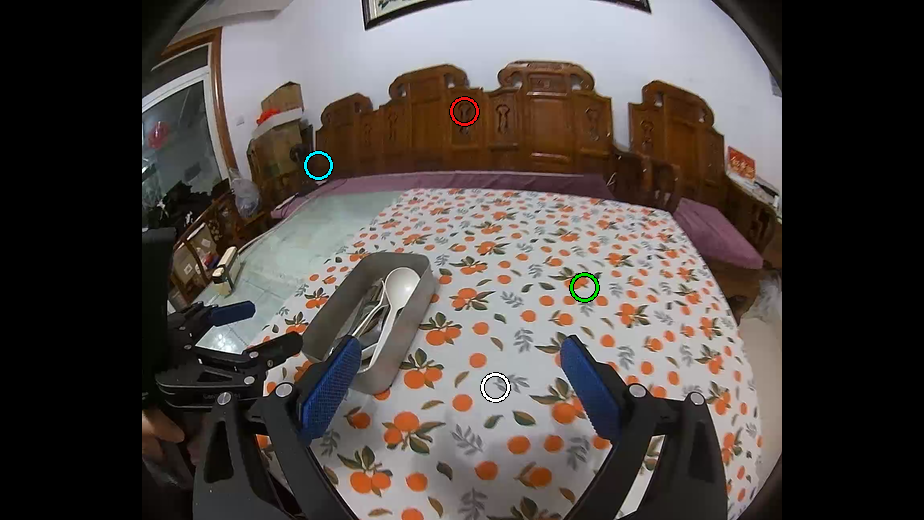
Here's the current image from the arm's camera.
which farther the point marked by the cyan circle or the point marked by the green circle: the point marked by the cyan circle
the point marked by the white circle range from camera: 0.247 metres
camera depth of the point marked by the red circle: 1.179 metres
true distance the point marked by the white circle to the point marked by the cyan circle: 2.119 metres
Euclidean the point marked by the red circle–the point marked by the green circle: 1.251 metres
